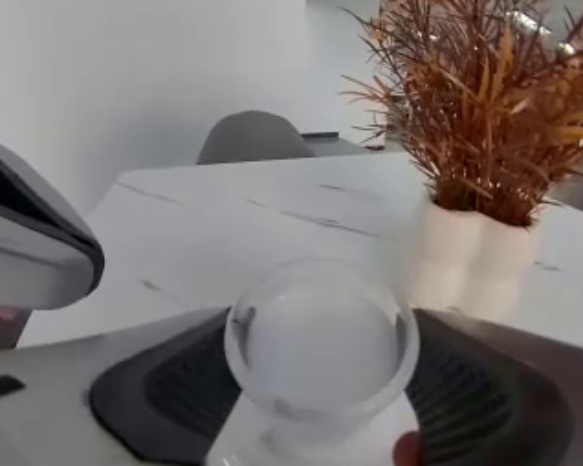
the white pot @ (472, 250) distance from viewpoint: 151 mm.
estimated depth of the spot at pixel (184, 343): 76 mm.
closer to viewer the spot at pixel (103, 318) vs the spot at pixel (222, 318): The spot at pixel (222, 318).
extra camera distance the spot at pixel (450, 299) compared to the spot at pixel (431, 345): 98 mm.
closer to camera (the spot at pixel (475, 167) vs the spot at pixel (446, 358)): The spot at pixel (446, 358).
